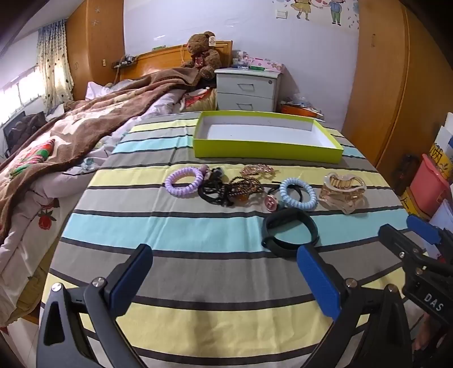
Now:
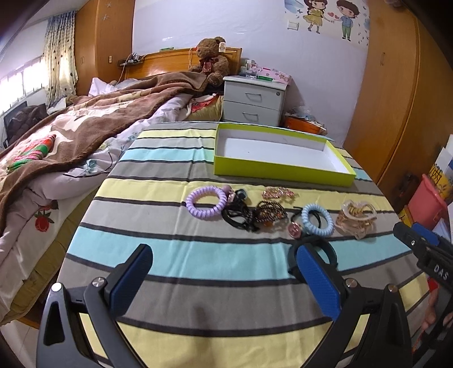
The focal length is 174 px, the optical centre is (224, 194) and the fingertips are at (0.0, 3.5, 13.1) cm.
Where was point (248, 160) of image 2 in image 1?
[225, 140]
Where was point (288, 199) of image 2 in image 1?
[268, 175]
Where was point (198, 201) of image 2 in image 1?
[177, 181]
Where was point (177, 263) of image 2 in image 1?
[152, 236]
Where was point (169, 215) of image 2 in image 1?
[150, 196]
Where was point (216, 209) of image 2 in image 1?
[191, 187]
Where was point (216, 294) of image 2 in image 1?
[185, 266]
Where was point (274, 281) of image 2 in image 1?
[246, 254]
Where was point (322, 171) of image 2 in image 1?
[306, 147]
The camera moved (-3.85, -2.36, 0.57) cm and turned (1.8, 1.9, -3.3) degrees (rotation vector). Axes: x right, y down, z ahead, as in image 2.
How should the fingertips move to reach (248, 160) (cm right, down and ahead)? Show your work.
Match in image 1: (225, 140)
Lens distortion: small
Without the rotation = (225, 140) rotated by (-1.8, -1.9, 3.3) degrees = (222, 146)
Parallax in x = 222 - 248 = -26 px
Pixels from centre = 222 - 224 = -2 px
Depth = (focal length · move right - pixels from centre · move ahead) / parallax = (174 · (-3.85) - (-2) · 0.57) / (-26) = (-669.9 - (-1.14)) / (-26) = -668.76 / (-26) = 25.7 cm
Right of the camera ≈ 3.7 cm
Down from the camera ≈ -5.1 cm
From the fingertips = (right, down, depth) - fingertips = (3.7, -5.1, 25.7) - (0.0, 3.5, 13.1) = (3.7, -8.6, 12.6) cm
Between the fingers? no
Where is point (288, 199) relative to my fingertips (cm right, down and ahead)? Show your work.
Match in image 1: (268, 175)
Lens distortion: too large to triangulate
Depth ≈ 25.2 cm
Right of the camera ≈ 9.9 cm
Down from the camera ≈ 0.7 cm
From the fingertips = (right, down, depth) - fingertips = (9.9, 0.7, 25.2) - (0.0, 3.5, 13.1) = (9.9, -2.8, 12.1) cm
Between the fingers? no
